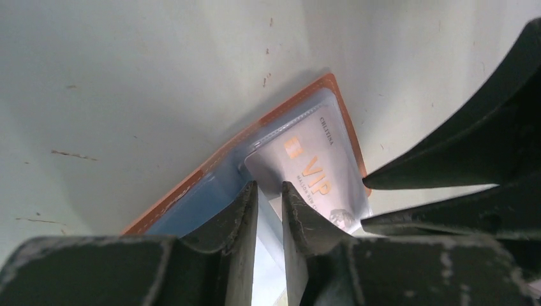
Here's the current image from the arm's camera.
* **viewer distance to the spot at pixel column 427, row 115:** 24.7 cm
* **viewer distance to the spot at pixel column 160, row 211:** 13.3 cm
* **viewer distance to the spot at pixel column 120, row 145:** 11.8 cm
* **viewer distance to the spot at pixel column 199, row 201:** 14.0 cm
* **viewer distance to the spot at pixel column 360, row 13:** 17.8 cm
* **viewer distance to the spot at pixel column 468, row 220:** 11.3 cm
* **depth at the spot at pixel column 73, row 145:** 10.9 cm
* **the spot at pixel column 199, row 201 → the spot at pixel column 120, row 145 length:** 4.6 cm
